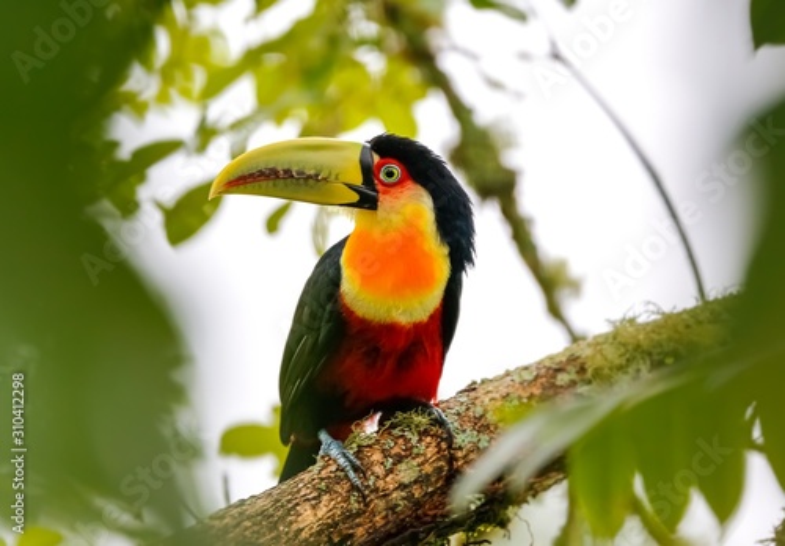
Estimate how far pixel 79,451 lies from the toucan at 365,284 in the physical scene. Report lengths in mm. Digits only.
507

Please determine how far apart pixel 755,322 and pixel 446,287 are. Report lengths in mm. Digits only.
519

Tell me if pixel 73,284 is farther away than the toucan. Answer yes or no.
no

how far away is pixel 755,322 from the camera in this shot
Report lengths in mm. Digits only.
363

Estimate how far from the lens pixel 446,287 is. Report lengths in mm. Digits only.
879

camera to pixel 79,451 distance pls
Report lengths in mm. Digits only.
357

